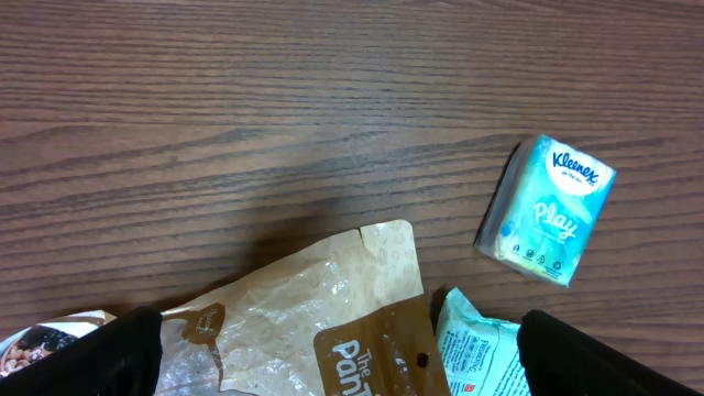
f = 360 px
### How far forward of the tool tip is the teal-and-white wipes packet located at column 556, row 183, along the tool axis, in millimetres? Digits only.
111

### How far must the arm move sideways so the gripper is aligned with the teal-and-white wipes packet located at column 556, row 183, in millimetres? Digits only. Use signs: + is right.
+114

